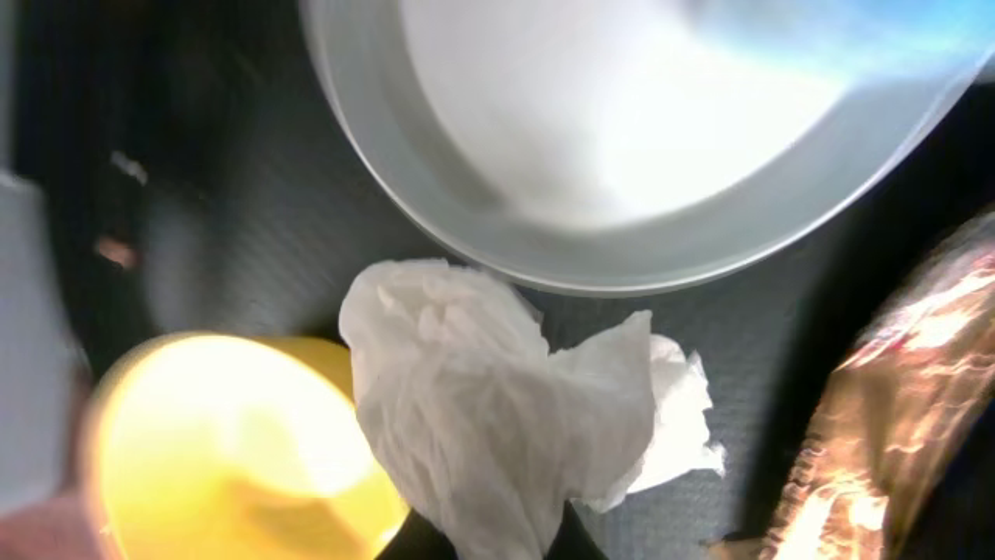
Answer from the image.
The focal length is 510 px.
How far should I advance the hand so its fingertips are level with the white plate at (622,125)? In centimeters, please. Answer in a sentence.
Along where the gripper points, the separation between its tips and the white plate at (622,125) is 10.2 cm.
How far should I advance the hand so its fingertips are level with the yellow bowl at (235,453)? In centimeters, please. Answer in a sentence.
Along where the gripper points, the separation between its tips and the yellow bowl at (235,453) is 8.9 cm.
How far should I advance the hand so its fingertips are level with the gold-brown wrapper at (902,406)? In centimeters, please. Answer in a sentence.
Along where the gripper points, the separation between its tips and the gold-brown wrapper at (902,406) is 4.4 cm.
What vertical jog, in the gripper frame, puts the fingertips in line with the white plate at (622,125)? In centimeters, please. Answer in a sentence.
The gripper's vertical error to the white plate at (622,125), expressed in its own frame, is 4.8 cm up.
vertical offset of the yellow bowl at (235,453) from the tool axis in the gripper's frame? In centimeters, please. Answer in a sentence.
In gripper coordinates, the vertical correction needed to align with the yellow bowl at (235,453) is 8.3 cm down.
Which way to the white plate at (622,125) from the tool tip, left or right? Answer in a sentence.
With the gripper as reference, the white plate at (622,125) sits to the right.
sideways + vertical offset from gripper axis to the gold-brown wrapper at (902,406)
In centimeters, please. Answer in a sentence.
To center the gold-brown wrapper at (902,406) on the tool axis, the gripper moves 11.7 cm to the right and 2.1 cm down.
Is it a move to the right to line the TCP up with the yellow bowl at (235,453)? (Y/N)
N.
